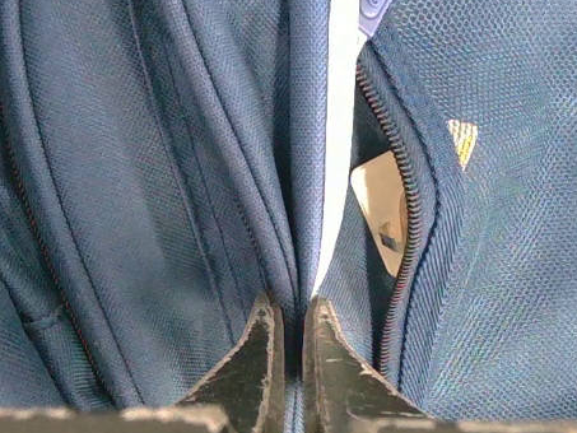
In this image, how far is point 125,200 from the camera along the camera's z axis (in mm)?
146

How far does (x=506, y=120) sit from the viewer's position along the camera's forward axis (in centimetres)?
17.9

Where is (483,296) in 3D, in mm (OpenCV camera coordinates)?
(68, 28, 188)

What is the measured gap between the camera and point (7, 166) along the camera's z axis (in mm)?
141

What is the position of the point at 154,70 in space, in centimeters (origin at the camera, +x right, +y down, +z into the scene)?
(-3.4, -3.7, 14.2)

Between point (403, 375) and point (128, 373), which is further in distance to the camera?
point (403, 375)

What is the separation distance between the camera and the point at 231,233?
0.150 m

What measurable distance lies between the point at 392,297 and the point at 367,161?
0.045 meters

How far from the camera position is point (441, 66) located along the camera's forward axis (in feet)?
0.548

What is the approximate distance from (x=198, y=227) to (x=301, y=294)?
3.5cm

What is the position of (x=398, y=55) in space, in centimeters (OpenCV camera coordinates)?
(3.1, -4.6, 15.7)

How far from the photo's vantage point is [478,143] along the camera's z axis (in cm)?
17.7

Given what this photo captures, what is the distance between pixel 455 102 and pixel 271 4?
0.218ft

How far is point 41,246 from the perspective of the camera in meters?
0.144

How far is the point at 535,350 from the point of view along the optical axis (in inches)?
7.65

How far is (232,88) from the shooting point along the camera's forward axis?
0.135 meters

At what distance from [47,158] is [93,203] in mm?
15

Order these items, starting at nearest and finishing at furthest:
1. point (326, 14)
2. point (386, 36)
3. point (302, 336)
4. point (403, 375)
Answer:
point (302, 336), point (326, 14), point (386, 36), point (403, 375)

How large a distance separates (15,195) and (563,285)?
0.594 ft

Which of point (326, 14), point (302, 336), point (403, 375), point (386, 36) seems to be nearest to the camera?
point (302, 336)

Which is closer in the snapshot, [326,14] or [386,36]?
[326,14]

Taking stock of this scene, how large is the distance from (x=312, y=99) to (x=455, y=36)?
0.061 m

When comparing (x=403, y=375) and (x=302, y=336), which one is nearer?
(x=302, y=336)
